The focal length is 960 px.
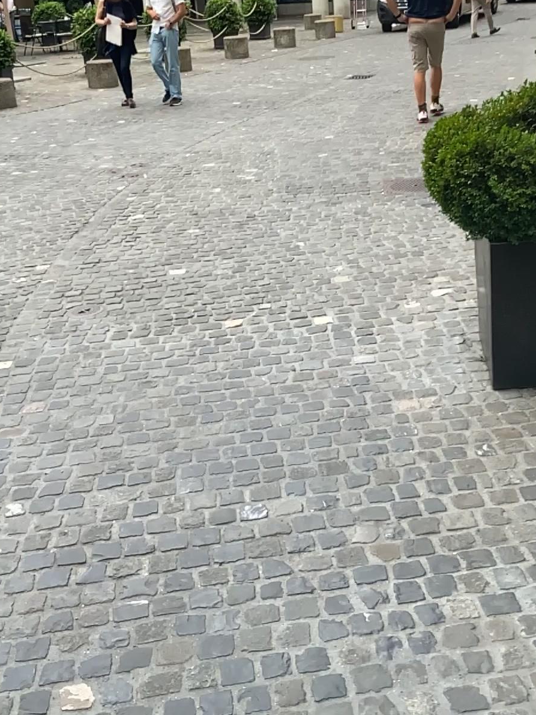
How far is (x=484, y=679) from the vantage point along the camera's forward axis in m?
2.23

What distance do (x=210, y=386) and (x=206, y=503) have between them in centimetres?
96

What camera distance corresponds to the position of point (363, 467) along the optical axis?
3238mm

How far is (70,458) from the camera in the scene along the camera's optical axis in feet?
11.7

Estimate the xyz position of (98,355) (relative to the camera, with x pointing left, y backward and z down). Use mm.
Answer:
(797, -4546, -11)

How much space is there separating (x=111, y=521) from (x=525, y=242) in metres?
1.77

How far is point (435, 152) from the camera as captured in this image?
3524mm

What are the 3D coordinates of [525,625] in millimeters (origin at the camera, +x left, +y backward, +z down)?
(-643, -2394, 669)

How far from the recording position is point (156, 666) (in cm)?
241

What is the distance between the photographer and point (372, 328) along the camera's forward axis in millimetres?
4435

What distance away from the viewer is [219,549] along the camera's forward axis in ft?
9.45

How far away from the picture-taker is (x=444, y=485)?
10.1 ft

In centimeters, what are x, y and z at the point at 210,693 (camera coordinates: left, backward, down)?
(13, -230, 79)

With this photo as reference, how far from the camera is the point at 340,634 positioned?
96.5 inches
